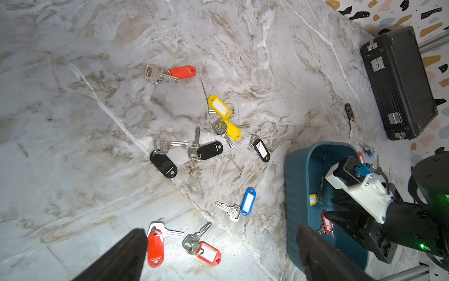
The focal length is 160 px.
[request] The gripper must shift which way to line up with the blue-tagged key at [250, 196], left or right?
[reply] Right
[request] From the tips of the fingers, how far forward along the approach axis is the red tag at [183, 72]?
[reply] 0.22m
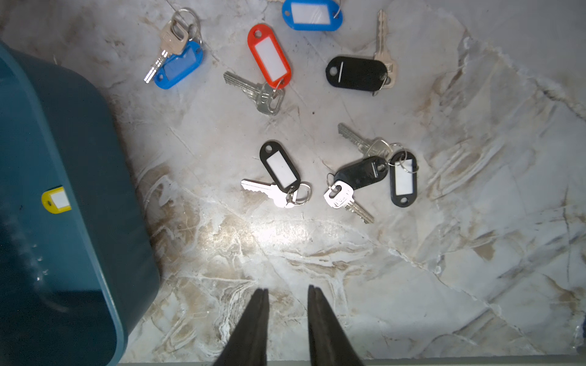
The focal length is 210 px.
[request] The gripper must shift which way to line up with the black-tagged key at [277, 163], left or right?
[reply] Left
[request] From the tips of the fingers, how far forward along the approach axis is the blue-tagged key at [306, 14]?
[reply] 0.12m
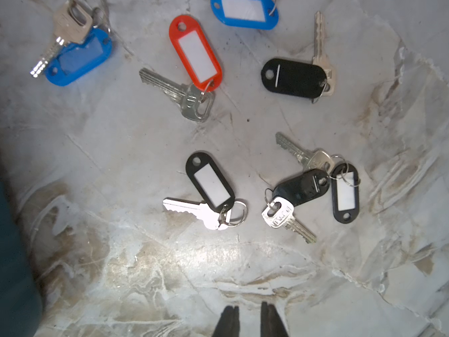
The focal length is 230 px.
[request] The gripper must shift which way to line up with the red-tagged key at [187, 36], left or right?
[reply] Left
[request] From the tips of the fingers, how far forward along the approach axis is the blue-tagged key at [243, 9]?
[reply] 0.12m
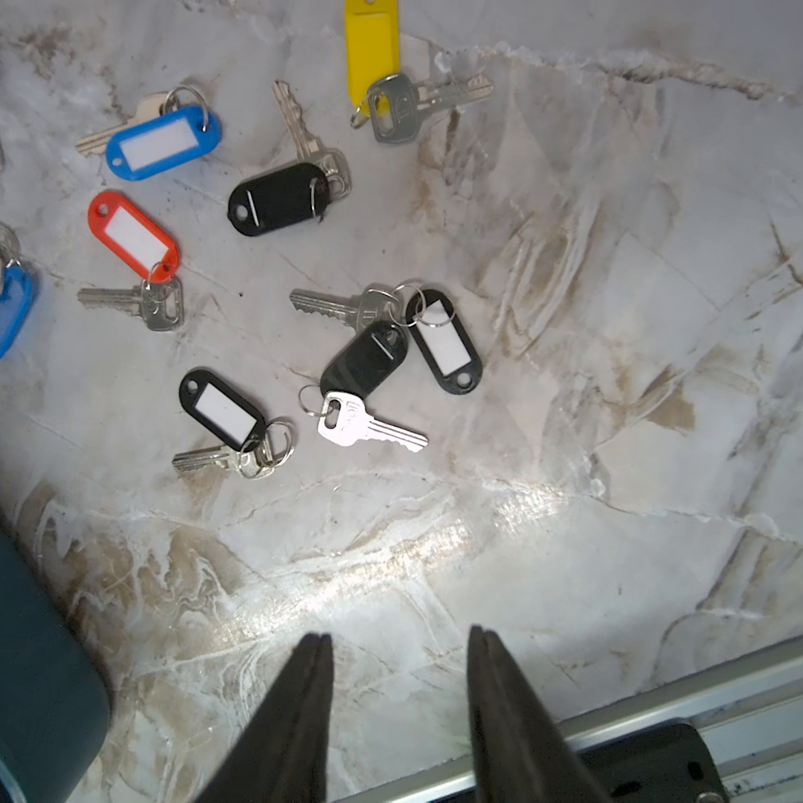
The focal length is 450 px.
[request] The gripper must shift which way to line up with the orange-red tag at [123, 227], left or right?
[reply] Left
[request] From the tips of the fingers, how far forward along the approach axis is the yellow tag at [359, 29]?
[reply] 0.17m
